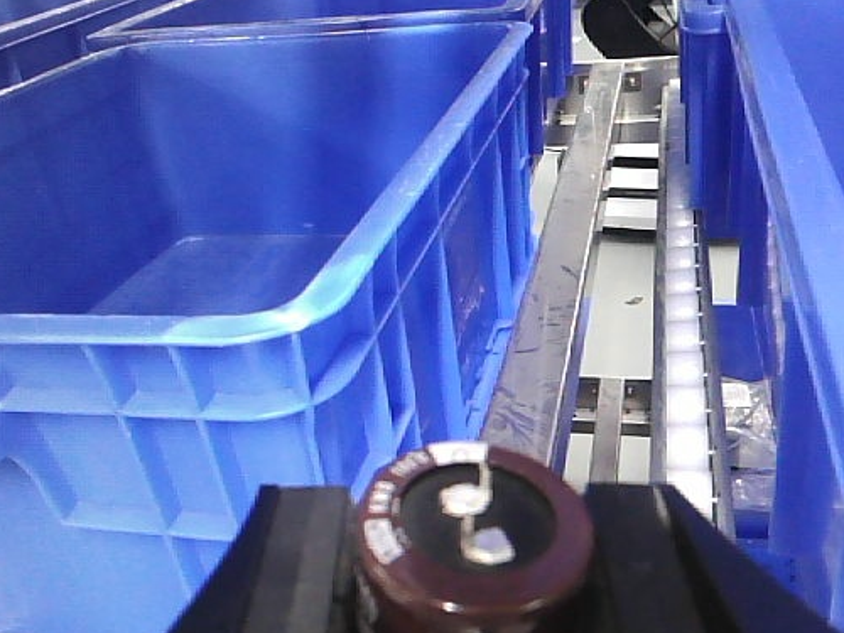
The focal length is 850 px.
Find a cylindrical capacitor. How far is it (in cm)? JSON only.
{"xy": [475, 539], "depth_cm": 9.4}
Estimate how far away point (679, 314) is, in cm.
55.3
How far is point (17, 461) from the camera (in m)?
0.259
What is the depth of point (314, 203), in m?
0.650
